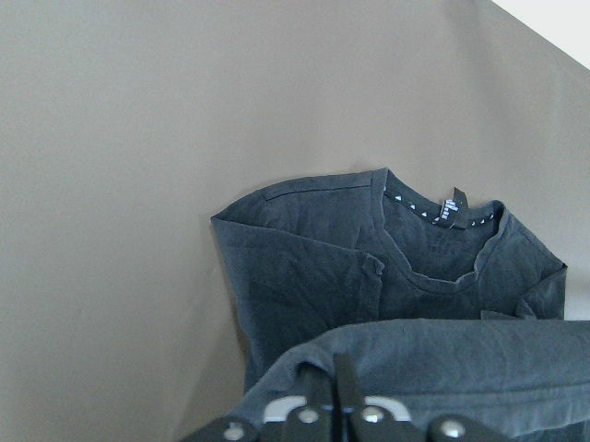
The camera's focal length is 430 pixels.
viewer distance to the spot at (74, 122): 298 mm
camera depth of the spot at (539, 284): 495 mm
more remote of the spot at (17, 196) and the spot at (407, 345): the spot at (17, 196)
